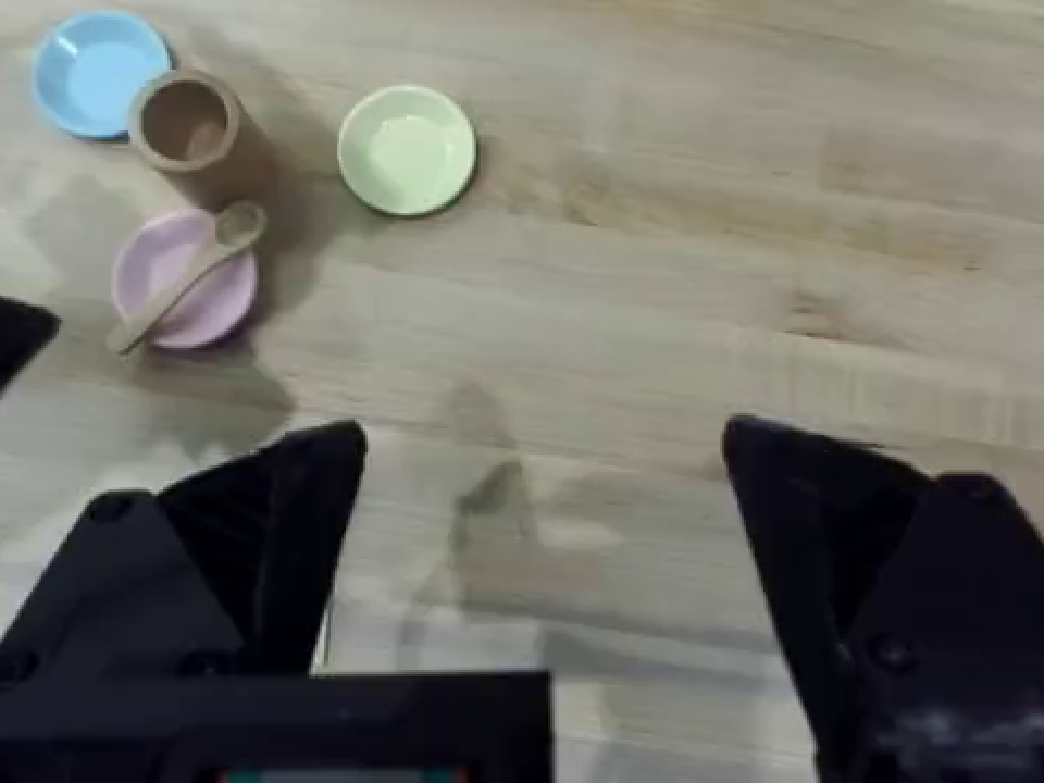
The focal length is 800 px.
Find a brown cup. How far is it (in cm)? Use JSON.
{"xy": [196, 138], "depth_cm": 45.1}
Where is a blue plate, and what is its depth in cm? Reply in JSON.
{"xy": [101, 57], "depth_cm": 47.1}
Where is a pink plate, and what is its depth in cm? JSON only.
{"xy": [153, 259], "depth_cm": 45.2}
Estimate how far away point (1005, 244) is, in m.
0.47
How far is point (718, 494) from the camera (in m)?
0.45
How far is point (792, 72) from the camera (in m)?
0.49
